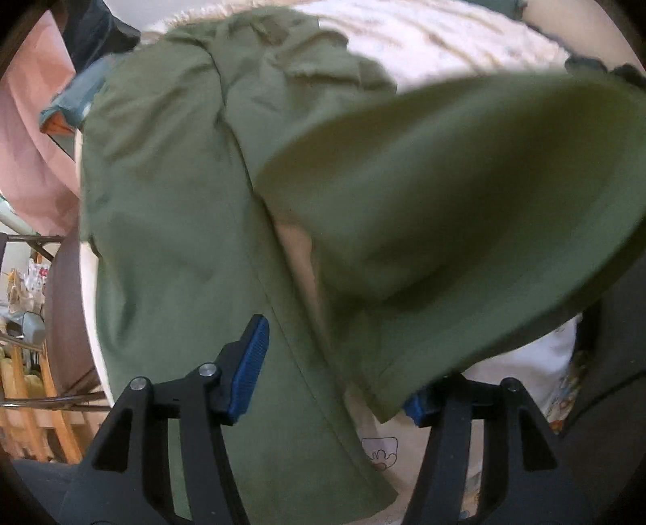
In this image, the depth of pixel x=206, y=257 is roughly 201mm.
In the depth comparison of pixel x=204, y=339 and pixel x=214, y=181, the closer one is pixel x=204, y=339.
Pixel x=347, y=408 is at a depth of 152mm.
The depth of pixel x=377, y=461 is 140mm.
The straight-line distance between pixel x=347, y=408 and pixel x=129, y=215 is 289mm.
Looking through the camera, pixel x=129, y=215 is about 214mm away.
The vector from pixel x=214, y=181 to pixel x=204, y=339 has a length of 156mm.
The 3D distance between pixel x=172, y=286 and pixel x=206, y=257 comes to 44mm.
